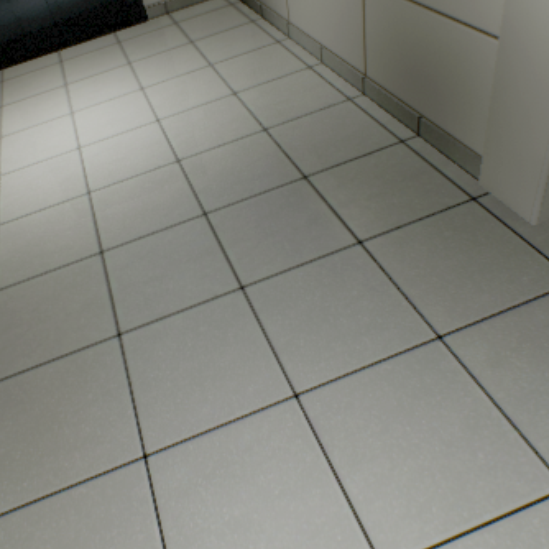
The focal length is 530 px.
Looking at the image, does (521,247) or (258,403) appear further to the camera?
(521,247)

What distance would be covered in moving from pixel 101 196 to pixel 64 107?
119cm

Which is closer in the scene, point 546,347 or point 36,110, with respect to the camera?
point 546,347

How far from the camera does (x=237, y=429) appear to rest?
1.67m

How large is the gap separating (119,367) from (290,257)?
781mm

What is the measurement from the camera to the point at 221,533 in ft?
4.85

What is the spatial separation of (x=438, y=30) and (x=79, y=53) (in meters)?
3.04

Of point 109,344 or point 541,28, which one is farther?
point 109,344

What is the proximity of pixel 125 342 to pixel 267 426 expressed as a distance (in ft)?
2.05

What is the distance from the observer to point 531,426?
62.9 inches

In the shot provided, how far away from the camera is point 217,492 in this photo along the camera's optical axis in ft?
5.09

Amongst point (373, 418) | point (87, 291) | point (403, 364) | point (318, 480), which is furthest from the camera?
point (87, 291)

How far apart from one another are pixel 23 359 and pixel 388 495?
134 centimetres

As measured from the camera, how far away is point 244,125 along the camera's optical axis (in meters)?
2.86

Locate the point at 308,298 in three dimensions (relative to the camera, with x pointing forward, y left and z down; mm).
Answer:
(1983, -108, 78)

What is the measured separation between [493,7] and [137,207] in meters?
1.66

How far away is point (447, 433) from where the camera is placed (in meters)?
1.61

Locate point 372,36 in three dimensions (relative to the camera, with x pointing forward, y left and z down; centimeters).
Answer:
(260, -47, -119)

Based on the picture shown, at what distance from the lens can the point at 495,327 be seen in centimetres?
182

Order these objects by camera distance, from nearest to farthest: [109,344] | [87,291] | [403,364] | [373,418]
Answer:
[373,418] → [403,364] → [109,344] → [87,291]

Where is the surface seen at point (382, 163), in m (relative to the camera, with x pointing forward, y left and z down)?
(2.46, -0.48, -0.52)

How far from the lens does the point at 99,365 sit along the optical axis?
1881 mm

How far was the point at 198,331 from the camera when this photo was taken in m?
1.94
